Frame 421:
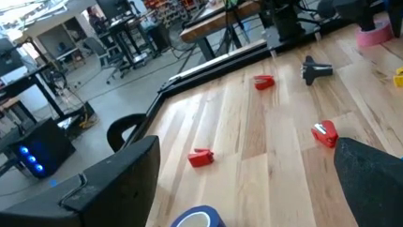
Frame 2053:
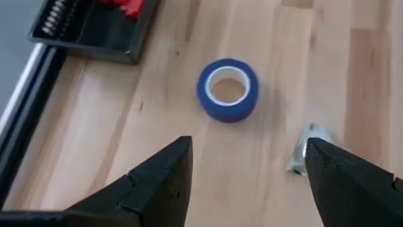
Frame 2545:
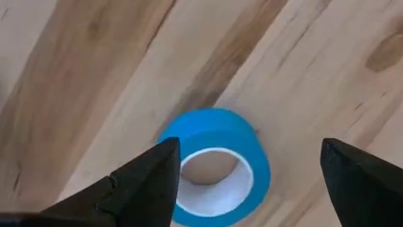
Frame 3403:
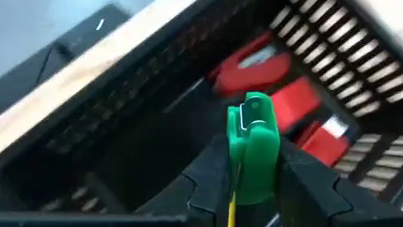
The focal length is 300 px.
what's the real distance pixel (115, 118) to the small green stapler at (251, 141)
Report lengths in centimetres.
approx. 7 centimetres
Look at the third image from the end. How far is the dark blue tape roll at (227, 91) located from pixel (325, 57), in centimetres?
approx. 12 centimetres
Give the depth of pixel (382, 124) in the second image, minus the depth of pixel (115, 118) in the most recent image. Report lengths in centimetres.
16 centimetres
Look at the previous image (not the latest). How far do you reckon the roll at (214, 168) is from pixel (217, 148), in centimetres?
approx. 4 centimetres
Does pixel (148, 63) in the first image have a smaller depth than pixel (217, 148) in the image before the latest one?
no
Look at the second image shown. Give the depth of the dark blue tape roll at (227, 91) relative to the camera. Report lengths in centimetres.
approx. 32 centimetres
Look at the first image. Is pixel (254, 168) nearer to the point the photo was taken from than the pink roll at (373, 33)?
yes
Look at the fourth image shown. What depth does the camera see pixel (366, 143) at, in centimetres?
approx. 15 centimetres
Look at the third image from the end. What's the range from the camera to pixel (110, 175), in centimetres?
approx. 31 centimetres
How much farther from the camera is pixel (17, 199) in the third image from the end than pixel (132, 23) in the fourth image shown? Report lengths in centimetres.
15 centimetres
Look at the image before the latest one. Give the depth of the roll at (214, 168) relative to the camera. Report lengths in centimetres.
approx. 18 centimetres
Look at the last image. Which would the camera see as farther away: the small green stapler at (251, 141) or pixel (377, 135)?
pixel (377, 135)
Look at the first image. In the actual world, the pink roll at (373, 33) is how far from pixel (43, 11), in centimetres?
approx. 562 centimetres
